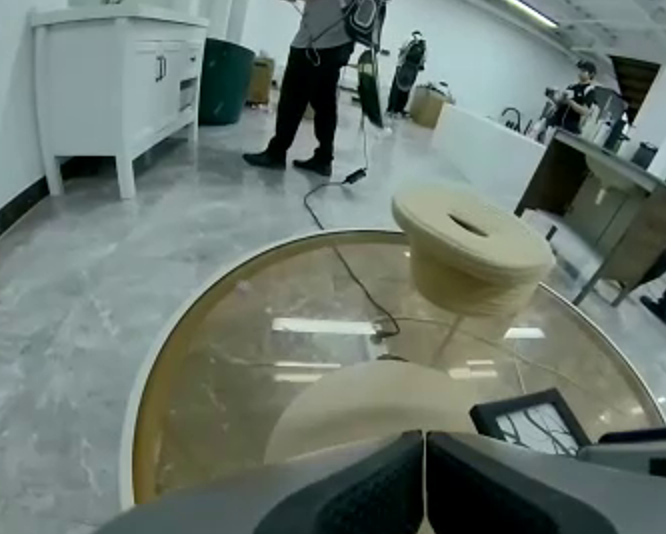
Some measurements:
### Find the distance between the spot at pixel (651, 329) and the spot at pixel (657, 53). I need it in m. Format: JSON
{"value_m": 4.83}

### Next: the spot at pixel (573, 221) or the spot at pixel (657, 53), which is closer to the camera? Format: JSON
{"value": "spot at pixel (573, 221)"}

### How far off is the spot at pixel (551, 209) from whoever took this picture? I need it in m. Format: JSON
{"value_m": 1.75}

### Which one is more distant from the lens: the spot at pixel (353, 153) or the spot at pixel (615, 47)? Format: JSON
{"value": "spot at pixel (615, 47)"}

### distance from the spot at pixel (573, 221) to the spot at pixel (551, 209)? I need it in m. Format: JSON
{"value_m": 0.18}

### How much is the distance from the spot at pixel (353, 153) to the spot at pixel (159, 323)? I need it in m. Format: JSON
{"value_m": 2.13}

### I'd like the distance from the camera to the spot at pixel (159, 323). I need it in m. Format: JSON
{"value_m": 0.84}

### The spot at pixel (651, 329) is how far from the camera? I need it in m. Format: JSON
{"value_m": 1.23}

